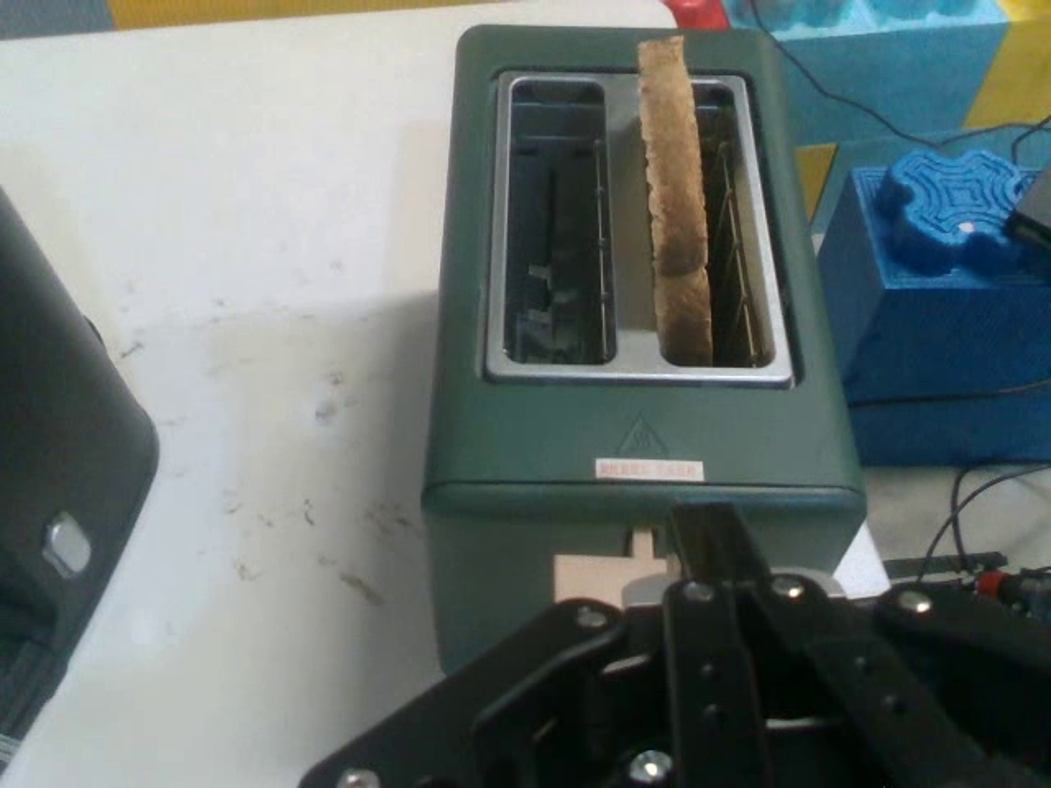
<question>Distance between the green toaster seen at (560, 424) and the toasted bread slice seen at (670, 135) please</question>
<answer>About 88 mm</answer>
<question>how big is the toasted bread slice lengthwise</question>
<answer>About 101 mm</answer>
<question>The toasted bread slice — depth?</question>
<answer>About 282 mm</answer>
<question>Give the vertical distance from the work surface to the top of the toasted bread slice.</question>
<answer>About 212 mm</answer>
